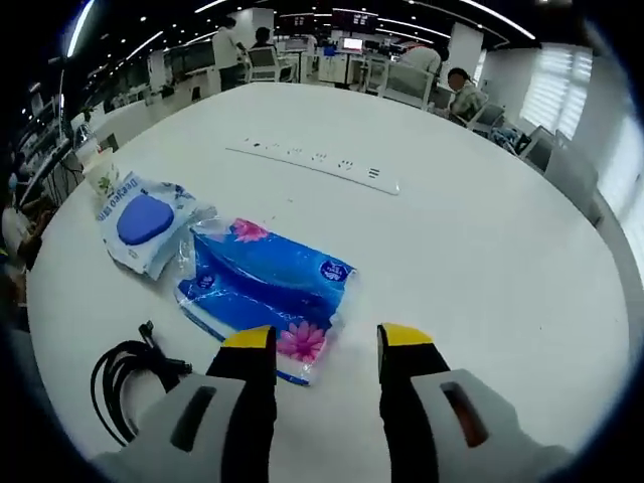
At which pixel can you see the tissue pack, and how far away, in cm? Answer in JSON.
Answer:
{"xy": [264, 291], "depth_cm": 14.0}

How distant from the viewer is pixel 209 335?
13.5cm

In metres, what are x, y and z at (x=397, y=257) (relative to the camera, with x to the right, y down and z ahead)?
(0.071, 0.018, 0.198)

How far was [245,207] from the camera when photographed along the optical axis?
0.226m

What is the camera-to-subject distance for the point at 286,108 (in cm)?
47.4

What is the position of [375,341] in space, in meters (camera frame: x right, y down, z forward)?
(0.038, 0.078, 0.145)

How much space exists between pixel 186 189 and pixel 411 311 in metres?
0.304

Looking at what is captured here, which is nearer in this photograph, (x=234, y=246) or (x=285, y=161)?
(x=234, y=246)

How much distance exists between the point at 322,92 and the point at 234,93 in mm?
342

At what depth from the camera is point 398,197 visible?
0.847 feet

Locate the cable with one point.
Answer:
(125, 377)

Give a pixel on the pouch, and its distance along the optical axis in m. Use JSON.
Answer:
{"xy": [144, 220], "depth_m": 0.185}

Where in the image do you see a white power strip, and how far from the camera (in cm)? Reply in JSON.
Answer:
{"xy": [322, 165], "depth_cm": 29.0}

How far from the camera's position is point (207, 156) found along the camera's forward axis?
300 mm

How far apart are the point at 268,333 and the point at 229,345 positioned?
2.0cm

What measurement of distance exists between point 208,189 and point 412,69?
209.1 cm

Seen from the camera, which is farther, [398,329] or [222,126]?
[222,126]

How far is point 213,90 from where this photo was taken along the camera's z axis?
9.079 feet

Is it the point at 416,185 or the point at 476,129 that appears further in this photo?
the point at 476,129

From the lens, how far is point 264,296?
14.2 centimetres

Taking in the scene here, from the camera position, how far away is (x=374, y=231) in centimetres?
21.7
